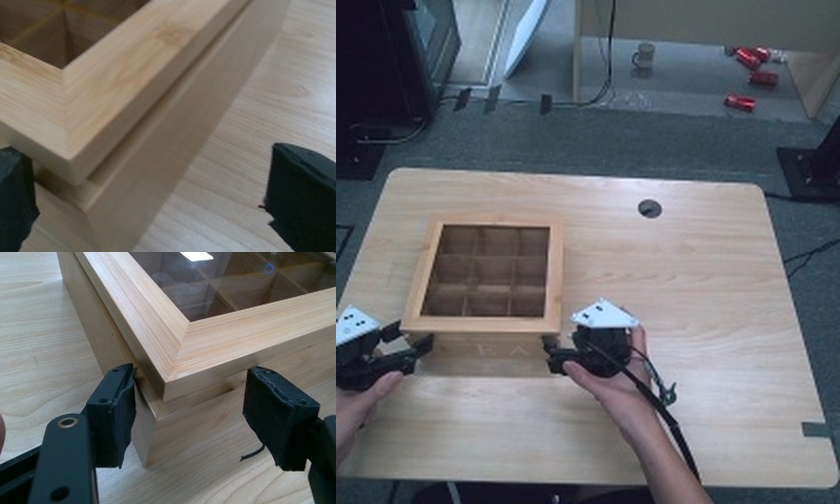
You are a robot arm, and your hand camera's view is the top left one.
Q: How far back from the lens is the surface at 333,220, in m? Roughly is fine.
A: ~0.07 m
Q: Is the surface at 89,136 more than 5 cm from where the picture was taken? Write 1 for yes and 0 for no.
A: 1
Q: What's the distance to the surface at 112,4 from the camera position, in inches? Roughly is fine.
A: ~7 in
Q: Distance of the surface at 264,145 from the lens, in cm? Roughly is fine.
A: ~20 cm
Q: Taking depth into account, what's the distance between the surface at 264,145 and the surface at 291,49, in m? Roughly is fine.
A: ~0.10 m
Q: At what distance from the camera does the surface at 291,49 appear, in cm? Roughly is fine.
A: ~26 cm
